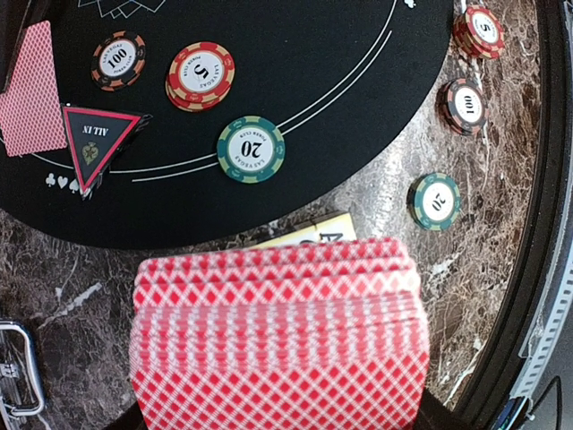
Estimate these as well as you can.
**Question:** distance camera the red-edged triangle marker
In inches, please. Round it. Tell me briefly.
**Answer:** It's roughly 6 in from the lens.

**Question:** Does the width of the green chip at (252, 142) exceed 3 in?
**Answer:** no

